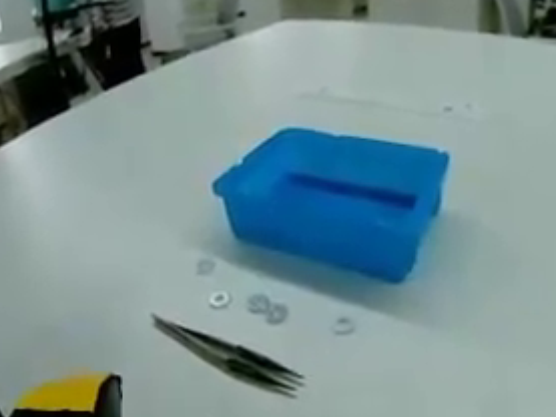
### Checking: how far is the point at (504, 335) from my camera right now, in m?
~0.240 metres

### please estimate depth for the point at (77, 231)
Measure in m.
~0.412 metres

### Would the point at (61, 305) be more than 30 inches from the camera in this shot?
No

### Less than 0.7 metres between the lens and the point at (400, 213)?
Yes

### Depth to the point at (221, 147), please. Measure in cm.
~52.7 centimetres

